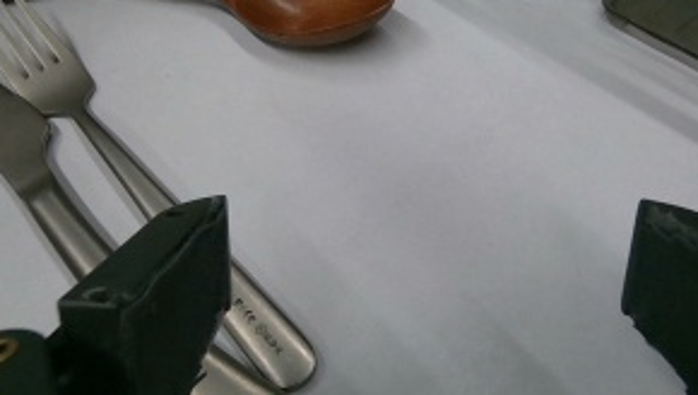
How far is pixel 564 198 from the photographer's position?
0.146 metres

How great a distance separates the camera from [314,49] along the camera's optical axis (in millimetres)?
197

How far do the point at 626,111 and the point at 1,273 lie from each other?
7.57 inches

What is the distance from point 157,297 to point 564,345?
9.5 cm

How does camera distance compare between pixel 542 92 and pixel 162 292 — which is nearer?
pixel 162 292

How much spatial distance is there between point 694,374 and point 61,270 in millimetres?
149

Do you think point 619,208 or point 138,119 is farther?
point 138,119

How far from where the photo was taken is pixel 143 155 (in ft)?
0.564

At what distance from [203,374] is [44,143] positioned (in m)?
0.102

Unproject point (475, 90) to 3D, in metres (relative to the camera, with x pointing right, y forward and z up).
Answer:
(0.043, 0.175, 0.036)

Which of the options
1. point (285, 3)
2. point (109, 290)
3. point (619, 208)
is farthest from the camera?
point (285, 3)

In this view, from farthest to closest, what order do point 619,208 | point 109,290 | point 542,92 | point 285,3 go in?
point 285,3 → point 542,92 → point 619,208 → point 109,290

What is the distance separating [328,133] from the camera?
170mm

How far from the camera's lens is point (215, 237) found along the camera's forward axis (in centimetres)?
8.4

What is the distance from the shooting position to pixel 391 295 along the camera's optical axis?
13.4 cm

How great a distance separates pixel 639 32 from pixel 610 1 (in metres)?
0.016

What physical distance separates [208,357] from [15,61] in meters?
0.156

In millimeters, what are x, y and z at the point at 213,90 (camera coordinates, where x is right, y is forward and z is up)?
(-48, 187, 38)

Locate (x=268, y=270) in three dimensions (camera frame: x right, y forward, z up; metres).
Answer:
(-0.021, 0.142, -0.020)

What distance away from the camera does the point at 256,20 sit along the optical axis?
0.194 meters

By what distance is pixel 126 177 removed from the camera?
16.4 cm

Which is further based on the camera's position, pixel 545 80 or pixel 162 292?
pixel 545 80

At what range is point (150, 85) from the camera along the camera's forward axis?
0.192 metres
